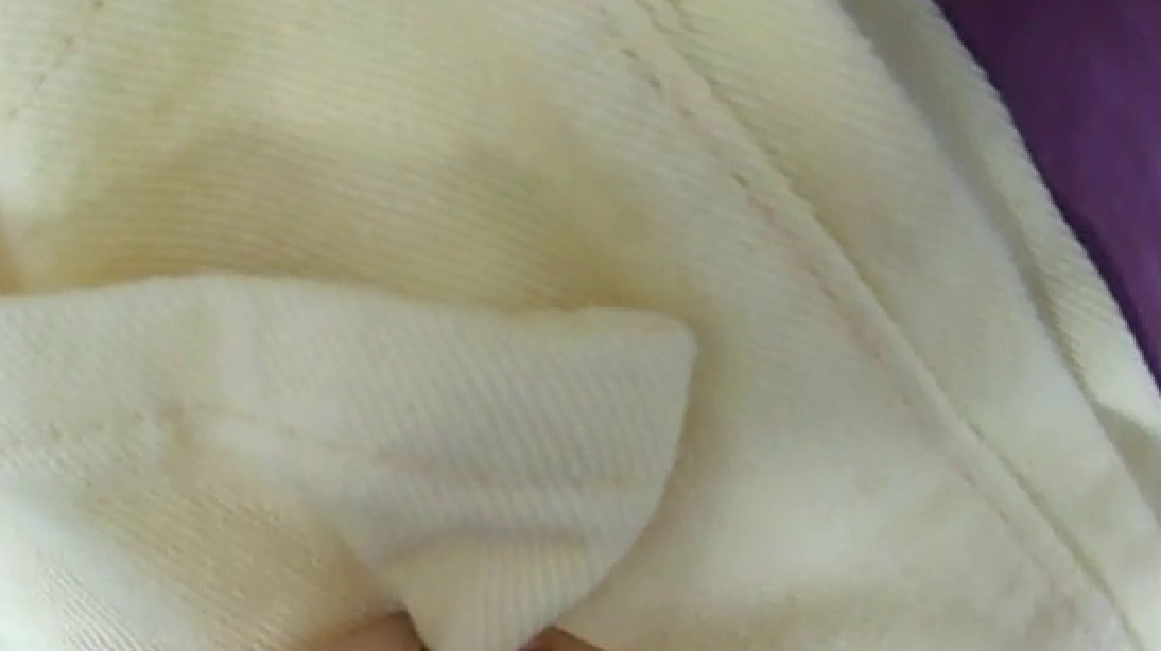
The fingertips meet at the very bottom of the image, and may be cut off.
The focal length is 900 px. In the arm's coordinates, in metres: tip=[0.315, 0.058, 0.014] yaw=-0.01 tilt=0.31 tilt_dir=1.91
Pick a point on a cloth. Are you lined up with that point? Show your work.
Cloth: at (361, 174)
Where the gripper would land: (488, 634)
Gap right in the image ≈ -0.013 m
Gap up in the image ≈ 0.051 m
Image right, in the arm's axes = (cos(yaw), sin(yaw)) = (cos(-0.01), sin(-0.01)) = (1.000, -0.010)
Image up, in the arm's axes = (-sin(yaw), cos(yaw)) = (0.010, 1.000)
Move = gap right × image right + gap up × image up = -0.013 × (1.000, -0.010) + 0.051 × (0.010, 1.000) = (-0.012, 0.051) m
Goal = tip + move = (0.315, 0.058) + (-0.012, 0.051) = (0.303, 0.109) m
Length of the move = √((-0.012)² + 0.051²) = 0.052 m
Lined up (within 0.02 m)? 0.052 ≥ 0.02, so no
